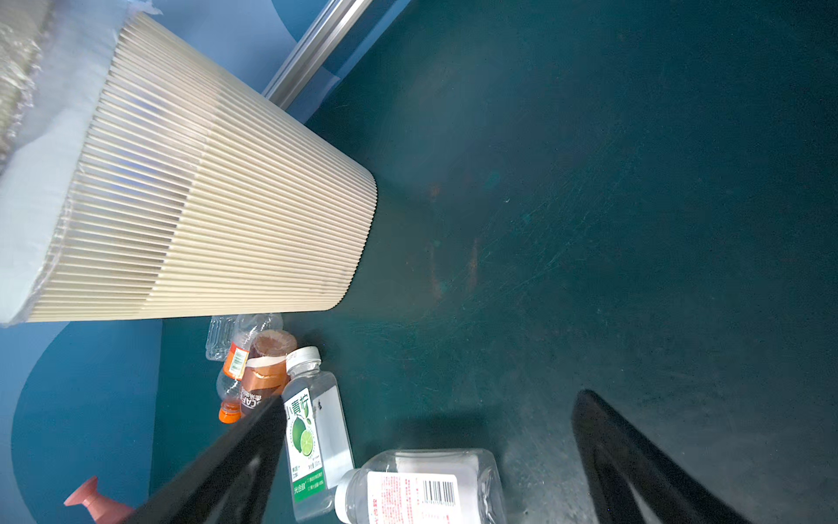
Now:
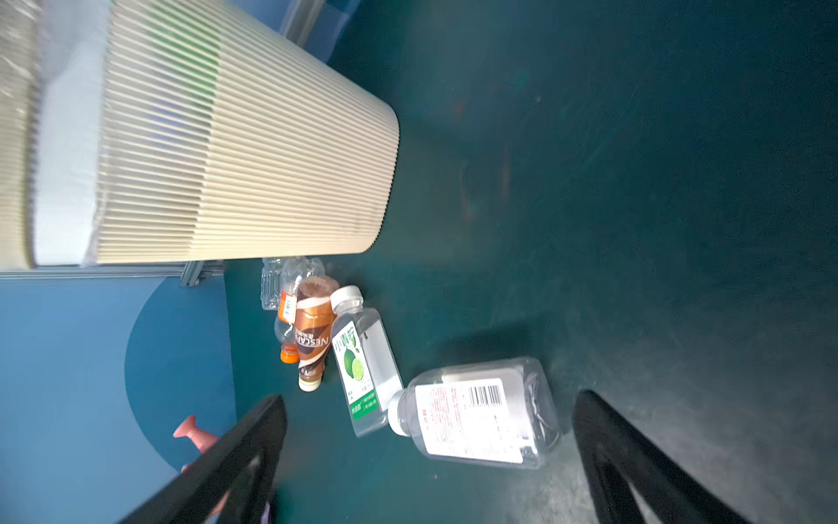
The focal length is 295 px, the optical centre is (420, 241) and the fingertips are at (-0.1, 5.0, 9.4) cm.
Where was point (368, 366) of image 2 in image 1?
[318, 440]
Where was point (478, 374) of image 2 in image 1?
[434, 467]
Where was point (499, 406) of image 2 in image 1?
[452, 505]
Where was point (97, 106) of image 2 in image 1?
[69, 171]
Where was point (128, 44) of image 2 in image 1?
[117, 113]
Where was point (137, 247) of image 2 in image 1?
[78, 309]
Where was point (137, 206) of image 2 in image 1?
[89, 270]
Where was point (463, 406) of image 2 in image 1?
[415, 501]
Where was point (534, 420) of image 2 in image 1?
[484, 520]
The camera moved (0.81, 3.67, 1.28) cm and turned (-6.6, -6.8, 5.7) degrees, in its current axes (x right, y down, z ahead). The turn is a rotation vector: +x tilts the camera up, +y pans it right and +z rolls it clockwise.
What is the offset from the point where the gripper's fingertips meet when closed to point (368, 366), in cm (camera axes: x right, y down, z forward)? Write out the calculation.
In image 1: (318, 440)
Lens distortion: small, but non-square pixels can throw off triangulation
Depth by eye ≈ 32.5 cm
Right of the camera ≈ -5.8 cm
Down from the camera ≈ 13.0 cm
From the fingertips = (right, down, depth) - fingertips = (-5.8, 13.0, 32.5) - (-0.1, 5.0, 9.4) = (-5.7, 8.0, 23.1) cm
Is that point where the fingertips would close? no
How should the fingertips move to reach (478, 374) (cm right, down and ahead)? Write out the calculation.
In image 1: (434, 467)
Lens distortion: small, but non-square pixels can throw off triangulation
Depth by eye ≈ 22.6 cm
Right of the camera ≈ 4.5 cm
Down from the camera ≈ 9.6 cm
From the fingertips = (right, down, depth) - fingertips = (4.5, 9.6, 22.6) - (-0.1, 5.0, 9.4) = (4.6, 4.6, 13.2) cm
Is that point where the fingertips would close? no
